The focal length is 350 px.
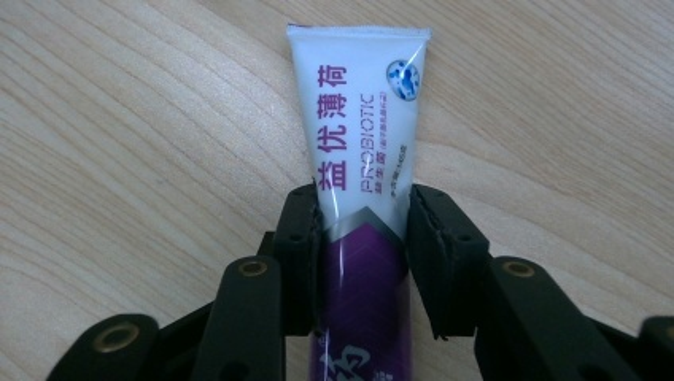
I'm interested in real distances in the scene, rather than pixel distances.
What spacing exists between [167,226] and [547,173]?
0.418 ft

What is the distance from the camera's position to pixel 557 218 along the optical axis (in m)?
0.113

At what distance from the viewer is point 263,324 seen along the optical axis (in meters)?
0.054

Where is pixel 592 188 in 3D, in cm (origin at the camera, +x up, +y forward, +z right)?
(0.1, 11.4, 8.5)

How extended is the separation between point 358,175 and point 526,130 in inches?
2.71

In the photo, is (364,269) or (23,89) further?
(23,89)

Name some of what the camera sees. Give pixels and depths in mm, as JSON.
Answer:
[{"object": "wooden tabletop", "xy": [120, 119], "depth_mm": 118}]

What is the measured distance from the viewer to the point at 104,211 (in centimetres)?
11.4

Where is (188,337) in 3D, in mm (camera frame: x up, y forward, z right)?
(-27, 63, -27)

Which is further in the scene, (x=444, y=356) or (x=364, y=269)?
(x=444, y=356)

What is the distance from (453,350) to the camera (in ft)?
0.353

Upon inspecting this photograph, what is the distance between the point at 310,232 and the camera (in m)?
0.074

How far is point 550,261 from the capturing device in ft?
0.365

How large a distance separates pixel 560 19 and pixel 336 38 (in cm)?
8.7

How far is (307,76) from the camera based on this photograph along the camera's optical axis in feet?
0.296

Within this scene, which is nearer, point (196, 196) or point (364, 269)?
point (364, 269)

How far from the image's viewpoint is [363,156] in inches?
3.39

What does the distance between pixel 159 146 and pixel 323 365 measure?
0.088 metres
